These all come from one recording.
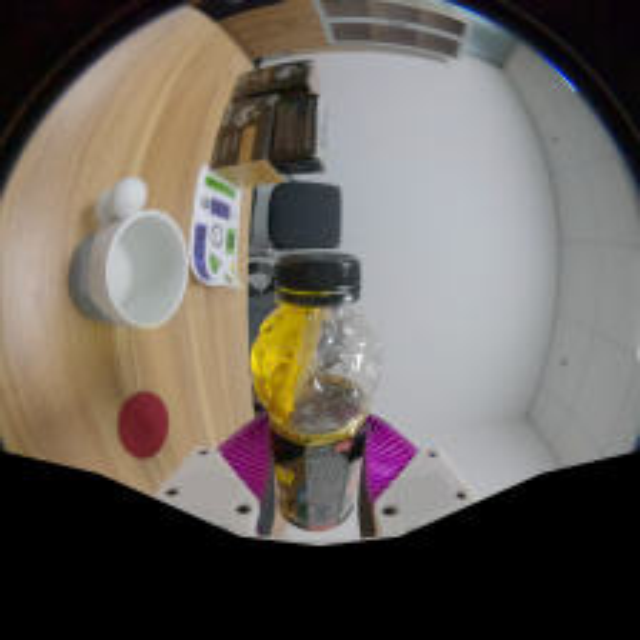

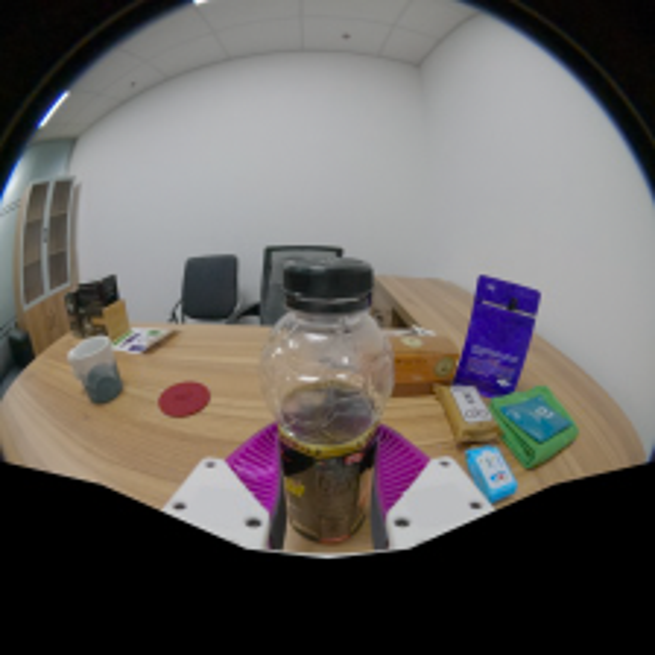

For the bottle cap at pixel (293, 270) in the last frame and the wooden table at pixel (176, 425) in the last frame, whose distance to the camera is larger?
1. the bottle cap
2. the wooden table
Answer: 2
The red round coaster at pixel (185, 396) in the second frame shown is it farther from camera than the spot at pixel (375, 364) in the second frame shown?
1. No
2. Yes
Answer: 2
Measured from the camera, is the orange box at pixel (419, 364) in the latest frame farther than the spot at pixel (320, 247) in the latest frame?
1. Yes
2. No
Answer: 2
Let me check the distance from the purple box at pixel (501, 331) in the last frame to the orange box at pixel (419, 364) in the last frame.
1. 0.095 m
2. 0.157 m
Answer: 2
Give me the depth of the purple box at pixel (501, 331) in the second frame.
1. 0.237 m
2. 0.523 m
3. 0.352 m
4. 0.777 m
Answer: 3
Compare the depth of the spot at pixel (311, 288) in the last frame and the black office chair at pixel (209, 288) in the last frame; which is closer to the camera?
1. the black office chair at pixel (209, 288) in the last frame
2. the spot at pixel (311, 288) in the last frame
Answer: 2
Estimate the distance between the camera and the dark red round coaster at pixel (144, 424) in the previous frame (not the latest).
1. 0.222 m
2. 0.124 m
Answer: 1
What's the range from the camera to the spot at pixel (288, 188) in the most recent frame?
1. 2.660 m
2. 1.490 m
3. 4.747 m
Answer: 2
